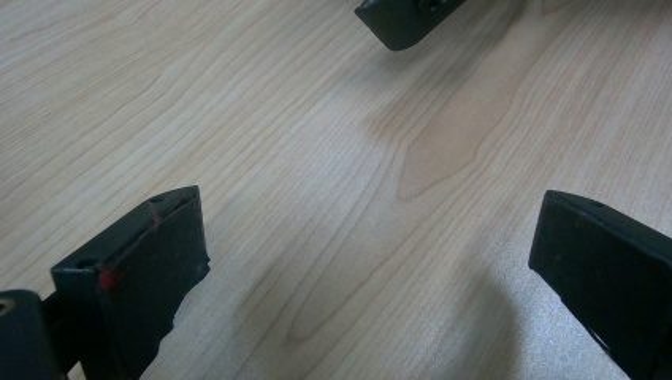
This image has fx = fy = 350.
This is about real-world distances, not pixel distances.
The Euclidean distance from the point at (295, 317) to the point at (54, 18) measures 22.3cm.
The estimated depth of the point at (167, 49) from the camera is 17.4cm.
Along the camera's viewing axis, the point at (457, 89) is 14.6cm out.
Relative to the camera, the point at (224, 27) sits at a depth of 18.0cm.
The z-distance from the camera to the point at (54, 18) is 19.7cm.
Looking through the camera, the point at (295, 317) is about 10.5cm away.
Taking depth into account, the point at (452, 220) and the point at (457, 89) are 6.2cm apart.
